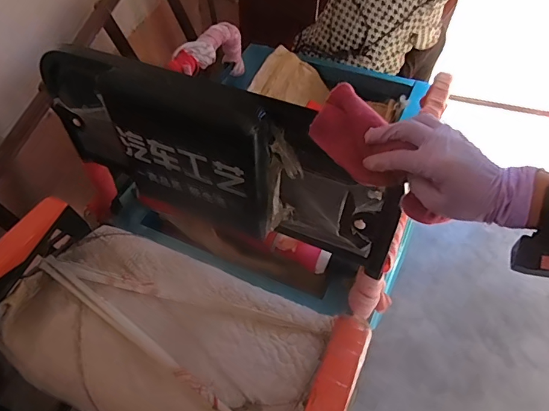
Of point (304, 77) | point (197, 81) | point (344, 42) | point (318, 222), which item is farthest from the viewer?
point (344, 42)

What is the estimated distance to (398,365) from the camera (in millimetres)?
1347

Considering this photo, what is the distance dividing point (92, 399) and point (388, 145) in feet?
2.019

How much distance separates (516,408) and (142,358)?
1.167 metres

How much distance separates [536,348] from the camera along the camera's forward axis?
1.452m

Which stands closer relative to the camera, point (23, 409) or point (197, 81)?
point (197, 81)

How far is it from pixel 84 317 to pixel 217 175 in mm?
410

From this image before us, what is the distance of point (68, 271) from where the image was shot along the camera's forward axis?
831 millimetres

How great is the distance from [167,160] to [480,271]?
51.44 inches

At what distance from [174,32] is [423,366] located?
1.611m

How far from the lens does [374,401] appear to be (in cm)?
126.0

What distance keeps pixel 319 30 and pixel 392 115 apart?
19.39 inches

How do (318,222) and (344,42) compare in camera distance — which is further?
(344,42)

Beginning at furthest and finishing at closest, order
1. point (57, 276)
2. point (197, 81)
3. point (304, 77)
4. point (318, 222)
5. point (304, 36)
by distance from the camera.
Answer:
point (304, 36), point (304, 77), point (57, 276), point (318, 222), point (197, 81)

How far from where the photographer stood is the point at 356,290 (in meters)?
0.738

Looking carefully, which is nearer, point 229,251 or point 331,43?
point 229,251

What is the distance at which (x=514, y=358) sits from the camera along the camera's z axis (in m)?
1.423

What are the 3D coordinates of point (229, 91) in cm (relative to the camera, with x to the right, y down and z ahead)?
(-5.7, -14.5, 53.3)

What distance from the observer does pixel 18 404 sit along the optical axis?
3.346 feet

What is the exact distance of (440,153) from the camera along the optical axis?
0.414 m

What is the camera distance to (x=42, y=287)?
31.85 inches

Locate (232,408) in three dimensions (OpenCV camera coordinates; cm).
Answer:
(-6.9, 32.6, 68.6)

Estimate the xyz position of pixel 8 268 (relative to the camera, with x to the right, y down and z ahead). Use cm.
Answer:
(-48.1, 11.4, 75.0)
